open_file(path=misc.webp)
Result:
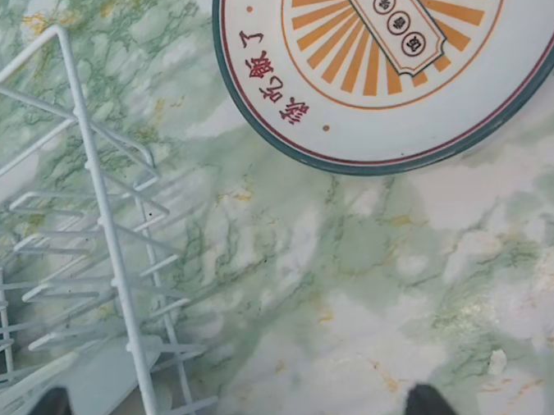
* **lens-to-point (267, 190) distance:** 0.328 m
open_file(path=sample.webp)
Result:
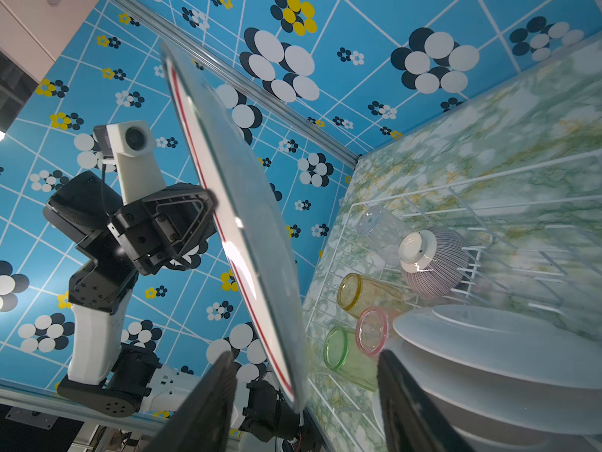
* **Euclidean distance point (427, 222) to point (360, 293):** 0.210 m
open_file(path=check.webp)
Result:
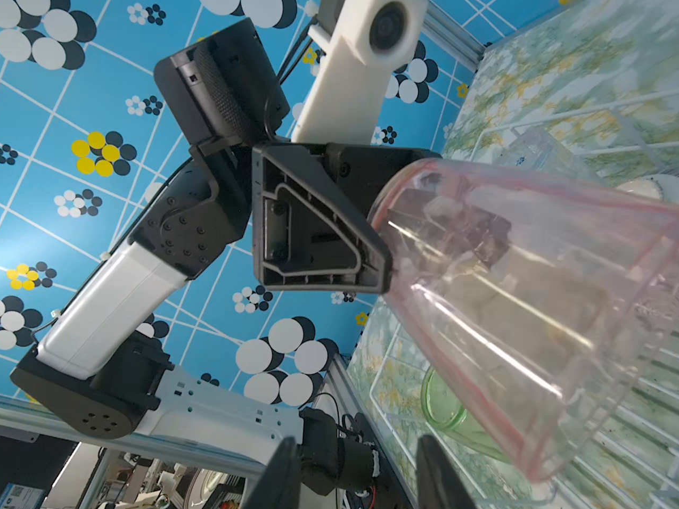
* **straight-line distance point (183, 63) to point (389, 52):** 0.126 m
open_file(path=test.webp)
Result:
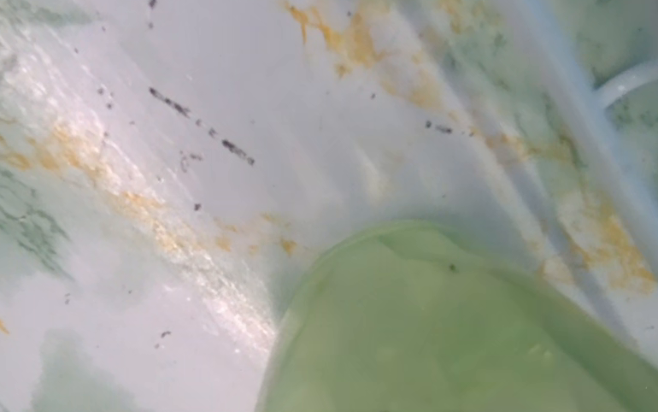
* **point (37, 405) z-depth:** 0.148 m
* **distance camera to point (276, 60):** 0.125 m
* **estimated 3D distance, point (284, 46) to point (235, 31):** 0.011 m
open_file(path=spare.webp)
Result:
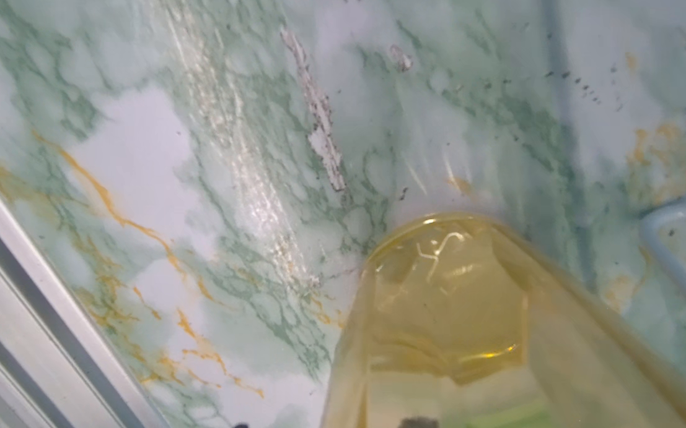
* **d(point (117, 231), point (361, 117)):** 0.087 m
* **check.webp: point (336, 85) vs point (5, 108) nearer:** Point (336, 85)
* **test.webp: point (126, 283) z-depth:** 0.138 m
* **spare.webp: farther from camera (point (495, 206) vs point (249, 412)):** Point (249, 412)
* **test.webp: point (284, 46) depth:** 0.124 m
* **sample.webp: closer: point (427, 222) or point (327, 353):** Point (327, 353)
